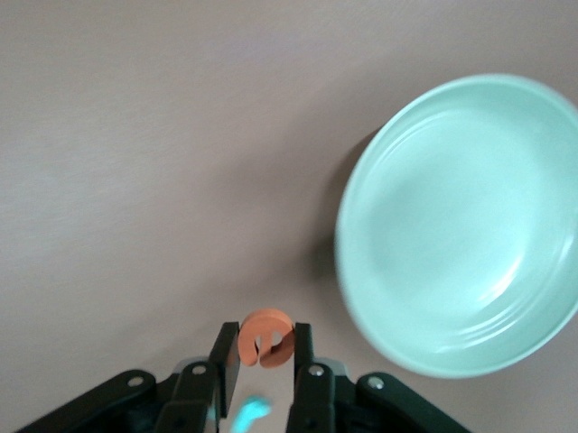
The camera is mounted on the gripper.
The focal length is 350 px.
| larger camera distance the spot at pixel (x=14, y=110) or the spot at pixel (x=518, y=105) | The spot at pixel (x=518, y=105). |
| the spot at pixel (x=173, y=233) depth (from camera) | 8.6 in. |
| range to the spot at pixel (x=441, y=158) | 9.2 in. |
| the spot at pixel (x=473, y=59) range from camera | 9.3 in. |
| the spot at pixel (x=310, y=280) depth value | 9.4 in. |
